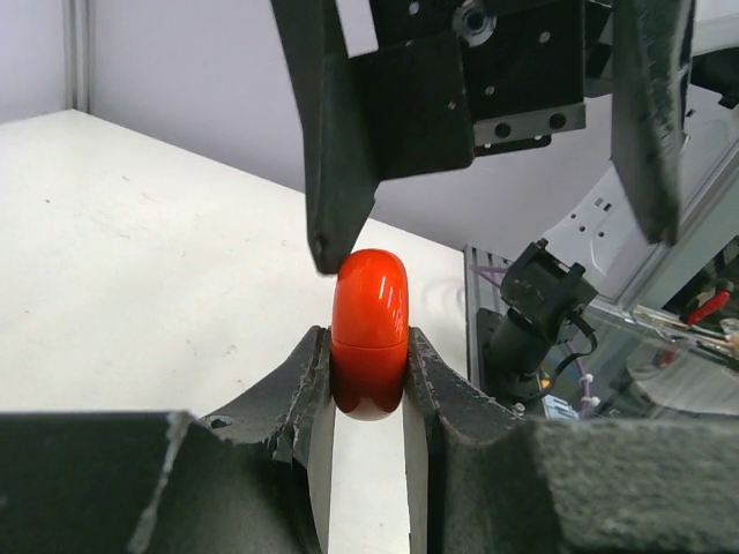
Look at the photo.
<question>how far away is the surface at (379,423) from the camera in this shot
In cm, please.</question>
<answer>40.2 cm</answer>
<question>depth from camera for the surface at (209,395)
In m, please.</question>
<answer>0.370 m</answer>
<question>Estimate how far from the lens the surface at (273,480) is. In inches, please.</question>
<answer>2.2 in</answer>
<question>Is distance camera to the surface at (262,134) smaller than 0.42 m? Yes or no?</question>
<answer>No</answer>
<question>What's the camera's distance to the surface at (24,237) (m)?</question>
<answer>0.454 m</answer>
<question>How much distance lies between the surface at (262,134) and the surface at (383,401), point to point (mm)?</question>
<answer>726 mm</answer>
